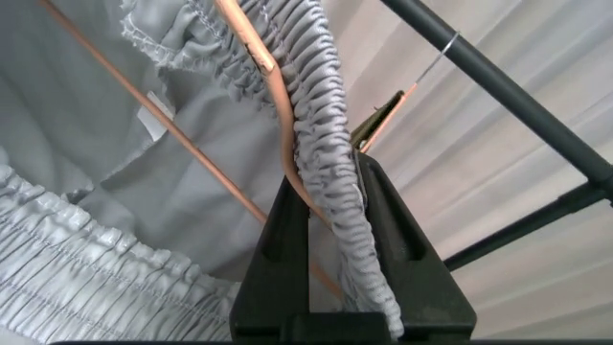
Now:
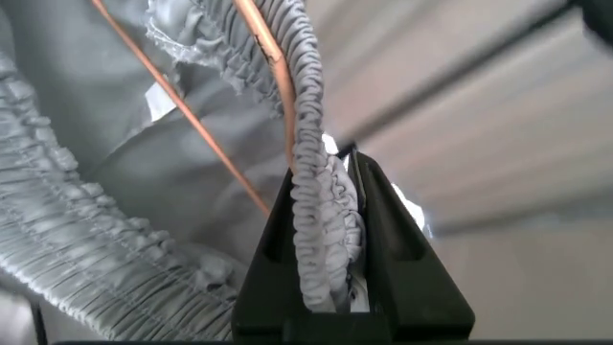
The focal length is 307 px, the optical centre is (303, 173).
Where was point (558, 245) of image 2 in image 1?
out of view
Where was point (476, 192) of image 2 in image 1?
[530, 323]
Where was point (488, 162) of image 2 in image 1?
[537, 290]
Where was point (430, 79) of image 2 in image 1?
[461, 205]
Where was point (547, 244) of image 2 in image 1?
out of view
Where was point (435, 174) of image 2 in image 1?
[479, 302]
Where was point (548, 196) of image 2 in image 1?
out of view
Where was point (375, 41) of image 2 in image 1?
[405, 173]
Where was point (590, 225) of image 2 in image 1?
out of view
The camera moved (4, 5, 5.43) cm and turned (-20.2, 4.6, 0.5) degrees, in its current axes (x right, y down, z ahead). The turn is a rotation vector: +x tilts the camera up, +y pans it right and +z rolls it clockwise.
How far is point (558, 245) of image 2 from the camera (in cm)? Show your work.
Same point in image 1: out of view, so can't triangulate
Depth by eye ≈ 112.4 cm
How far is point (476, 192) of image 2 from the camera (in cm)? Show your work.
Same point in image 1: (530, 323)
Lens distortion: too large to triangulate
Depth by eye ≈ 141.7 cm
